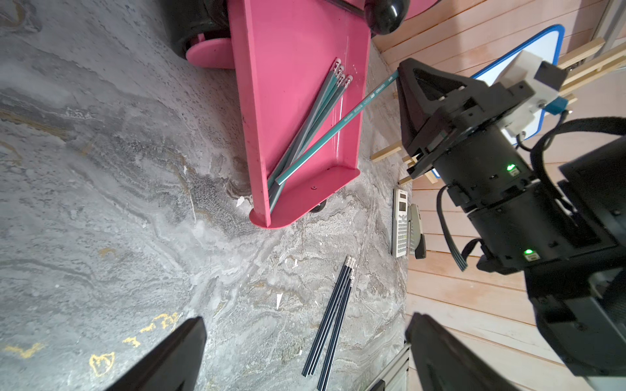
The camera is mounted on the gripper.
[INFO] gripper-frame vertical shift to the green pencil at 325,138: 4.3 centimetres up
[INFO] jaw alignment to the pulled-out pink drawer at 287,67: 1.7 centimetres left, 9.9 centimetres up
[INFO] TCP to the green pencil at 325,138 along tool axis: 14.7 centimetres
